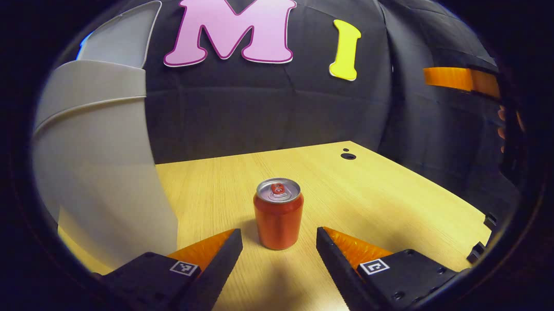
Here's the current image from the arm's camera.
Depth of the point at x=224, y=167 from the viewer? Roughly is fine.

Roughly 478 mm

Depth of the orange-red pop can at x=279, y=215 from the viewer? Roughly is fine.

Roughly 190 mm

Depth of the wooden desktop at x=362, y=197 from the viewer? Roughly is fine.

Roughly 357 mm

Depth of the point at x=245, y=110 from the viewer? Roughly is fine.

Roughly 470 mm

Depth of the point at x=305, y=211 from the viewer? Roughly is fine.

Roughly 316 mm

